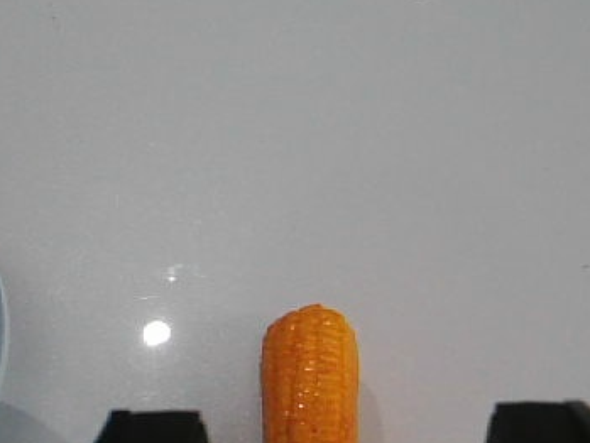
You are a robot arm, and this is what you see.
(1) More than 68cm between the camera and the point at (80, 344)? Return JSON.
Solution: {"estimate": false}
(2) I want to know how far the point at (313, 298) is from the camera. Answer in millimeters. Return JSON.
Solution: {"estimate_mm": 423}
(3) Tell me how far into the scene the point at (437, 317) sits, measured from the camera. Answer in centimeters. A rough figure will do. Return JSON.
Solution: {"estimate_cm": 41}
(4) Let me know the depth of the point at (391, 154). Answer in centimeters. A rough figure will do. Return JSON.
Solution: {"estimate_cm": 48}
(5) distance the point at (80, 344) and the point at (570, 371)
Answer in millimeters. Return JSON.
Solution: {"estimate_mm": 238}
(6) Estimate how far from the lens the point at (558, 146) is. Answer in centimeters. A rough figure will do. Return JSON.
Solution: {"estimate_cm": 47}
